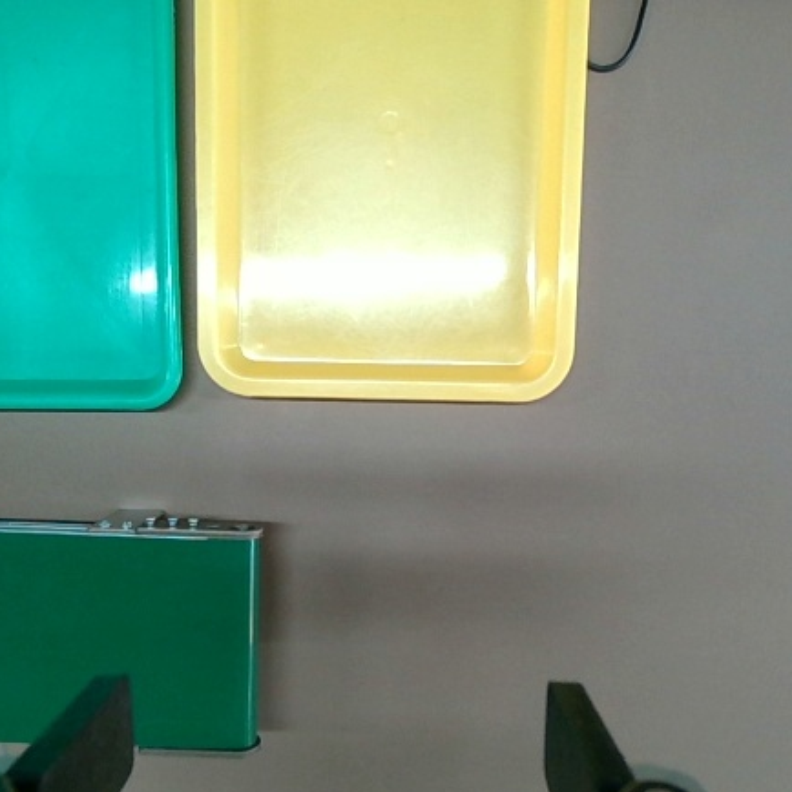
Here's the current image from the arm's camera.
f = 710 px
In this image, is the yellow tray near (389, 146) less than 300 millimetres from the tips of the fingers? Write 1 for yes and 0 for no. 0
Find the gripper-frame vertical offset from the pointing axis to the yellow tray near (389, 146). 229 millimetres up
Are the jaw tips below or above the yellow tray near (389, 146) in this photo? below
